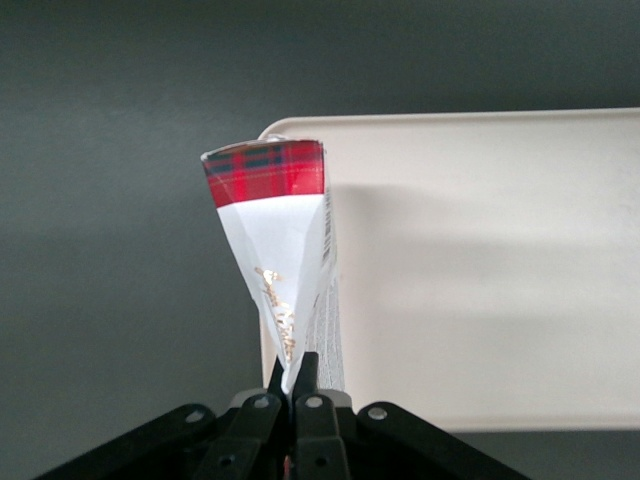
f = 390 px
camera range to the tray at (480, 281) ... 32.6 cm
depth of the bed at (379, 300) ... Can't see any bed
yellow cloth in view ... 0
